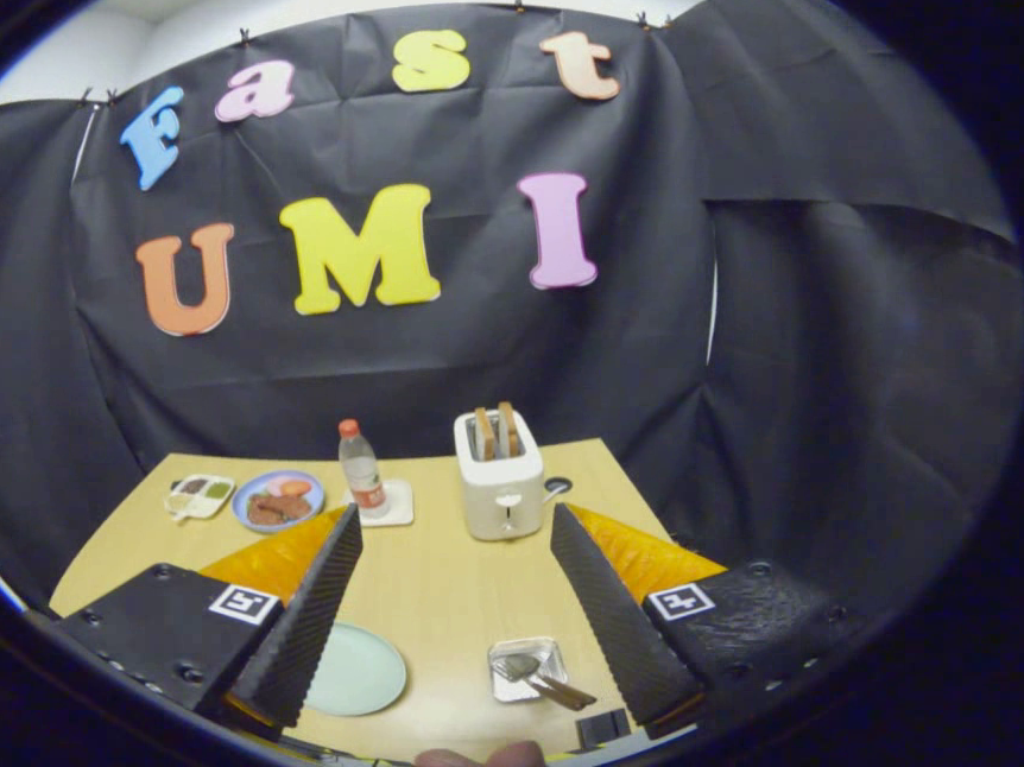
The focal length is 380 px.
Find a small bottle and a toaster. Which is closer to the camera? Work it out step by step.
Small bottle: at (356, 456), depth ≈ 56.9 cm
Toaster: at (499, 480), depth ≈ 49.3 cm
Comparison: 49.3 < 56.9
Closer to the camera: toaster
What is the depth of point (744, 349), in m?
0.723
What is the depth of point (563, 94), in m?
0.685
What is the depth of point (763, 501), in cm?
60.5
